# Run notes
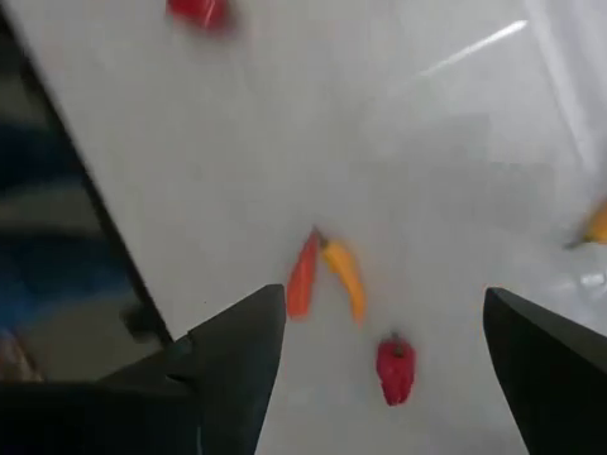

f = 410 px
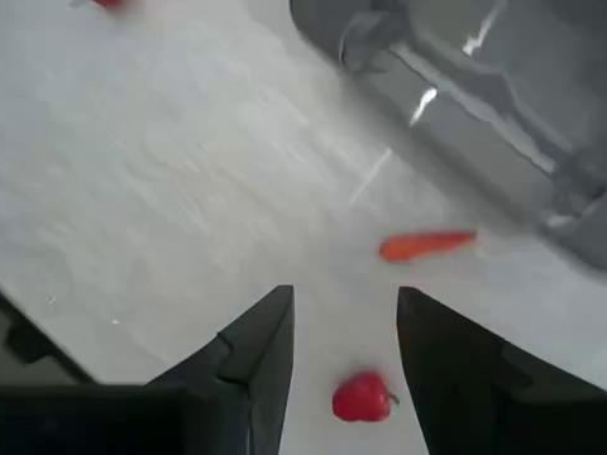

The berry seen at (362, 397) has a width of 39 mm.
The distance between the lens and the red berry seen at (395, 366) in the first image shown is 241 mm.
